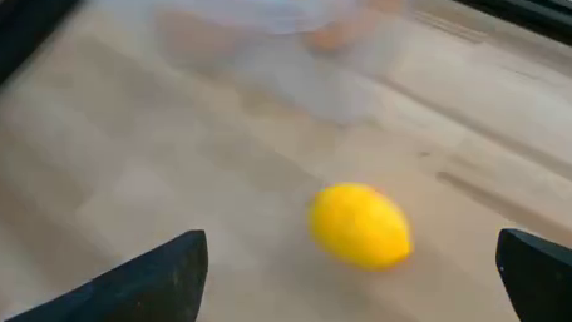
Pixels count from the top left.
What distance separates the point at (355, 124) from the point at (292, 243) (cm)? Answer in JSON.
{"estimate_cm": 10.2}
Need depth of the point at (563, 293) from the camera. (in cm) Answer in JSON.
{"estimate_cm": 7.6}
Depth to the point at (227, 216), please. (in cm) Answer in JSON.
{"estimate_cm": 31.3}
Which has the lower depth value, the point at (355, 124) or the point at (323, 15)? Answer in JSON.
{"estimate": "point at (323, 15)"}
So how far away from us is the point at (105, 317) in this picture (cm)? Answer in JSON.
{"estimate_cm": 6.6}
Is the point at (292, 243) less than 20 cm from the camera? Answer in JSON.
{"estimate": false}
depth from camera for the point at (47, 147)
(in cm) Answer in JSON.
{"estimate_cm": 39.1}
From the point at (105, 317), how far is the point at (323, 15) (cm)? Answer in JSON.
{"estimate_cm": 14.3}
